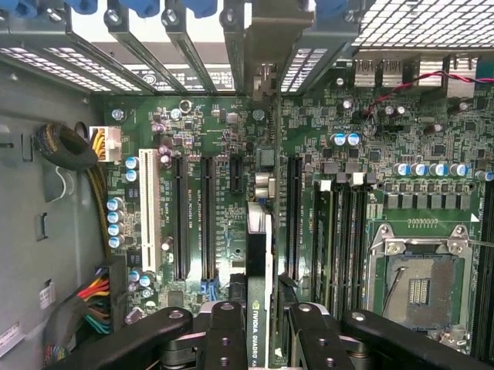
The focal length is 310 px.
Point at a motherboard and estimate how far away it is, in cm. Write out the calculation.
Pixel: (373, 193)
Edge pixels: (109, 209), (482, 219)
Span in the image = √((482 - 109)² + (219 - 209)²) = 373 px
Actual span ≈ 27.0 cm
Distance from the camera = focal length × actual span / span in the image = 310 × 27.0 / 373 = 22.4 cm
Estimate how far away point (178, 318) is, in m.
0.097
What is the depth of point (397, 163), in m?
0.216
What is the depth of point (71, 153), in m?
0.163
